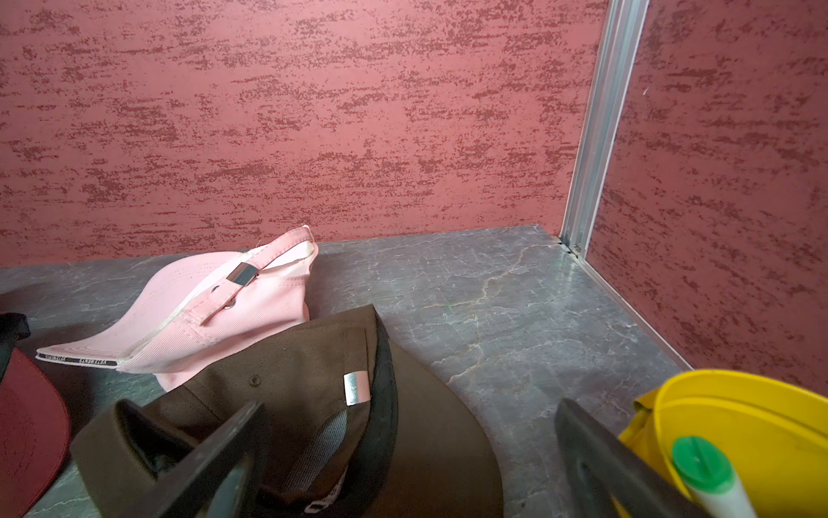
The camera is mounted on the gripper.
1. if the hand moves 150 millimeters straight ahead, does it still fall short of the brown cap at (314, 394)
no
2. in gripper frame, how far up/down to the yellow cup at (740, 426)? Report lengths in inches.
down by 1.0 inches
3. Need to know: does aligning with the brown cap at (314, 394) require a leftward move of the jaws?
yes
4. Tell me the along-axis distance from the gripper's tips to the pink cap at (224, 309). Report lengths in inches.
5.1 inches
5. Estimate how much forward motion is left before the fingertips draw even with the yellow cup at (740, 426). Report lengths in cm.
1.7 centimeters
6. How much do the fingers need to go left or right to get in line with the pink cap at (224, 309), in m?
left by 0.152 meters
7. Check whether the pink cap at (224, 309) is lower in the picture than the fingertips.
no
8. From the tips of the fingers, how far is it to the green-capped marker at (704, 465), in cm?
9.6 centimeters
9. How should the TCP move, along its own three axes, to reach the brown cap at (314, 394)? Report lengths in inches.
left by 2.9 inches; down by 3.8 inches; forward by 3.5 inches
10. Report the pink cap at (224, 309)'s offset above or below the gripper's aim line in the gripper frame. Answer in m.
down by 0.056 meters
